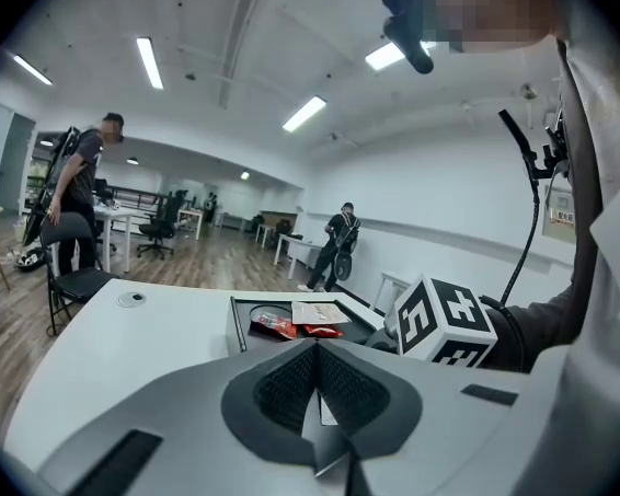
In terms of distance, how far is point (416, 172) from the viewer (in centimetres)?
212.8

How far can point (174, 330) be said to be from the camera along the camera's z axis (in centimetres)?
23.2

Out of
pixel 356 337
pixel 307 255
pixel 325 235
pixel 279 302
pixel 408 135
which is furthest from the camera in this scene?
pixel 307 255

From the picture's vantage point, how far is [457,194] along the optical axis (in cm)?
163.7

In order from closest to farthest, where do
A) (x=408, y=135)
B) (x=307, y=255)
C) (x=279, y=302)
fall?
(x=279, y=302) < (x=408, y=135) < (x=307, y=255)

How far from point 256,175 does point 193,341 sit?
20.147 feet

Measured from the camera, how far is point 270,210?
5727mm

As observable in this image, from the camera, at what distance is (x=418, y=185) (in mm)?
2094

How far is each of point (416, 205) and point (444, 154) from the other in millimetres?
840

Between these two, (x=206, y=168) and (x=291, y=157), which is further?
(x=206, y=168)

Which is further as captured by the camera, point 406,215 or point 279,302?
point 406,215

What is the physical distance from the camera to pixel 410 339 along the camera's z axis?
12.0cm

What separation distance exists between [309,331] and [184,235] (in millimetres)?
4965

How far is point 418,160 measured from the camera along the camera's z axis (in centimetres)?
209.6

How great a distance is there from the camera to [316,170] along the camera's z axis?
442.1 cm

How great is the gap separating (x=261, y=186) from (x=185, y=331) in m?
6.032

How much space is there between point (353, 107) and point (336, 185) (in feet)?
5.351

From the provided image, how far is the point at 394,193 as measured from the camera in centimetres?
243.3

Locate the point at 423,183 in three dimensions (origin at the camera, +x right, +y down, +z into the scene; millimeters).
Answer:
(1615, -951, 2036)

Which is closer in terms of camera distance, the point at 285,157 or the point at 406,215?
the point at 406,215

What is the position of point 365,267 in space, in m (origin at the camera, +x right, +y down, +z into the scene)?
(0.975, 0.344, 2.819)

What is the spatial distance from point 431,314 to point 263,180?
6.210 m

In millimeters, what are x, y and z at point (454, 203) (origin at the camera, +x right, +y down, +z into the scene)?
(1812, -596, 1674)
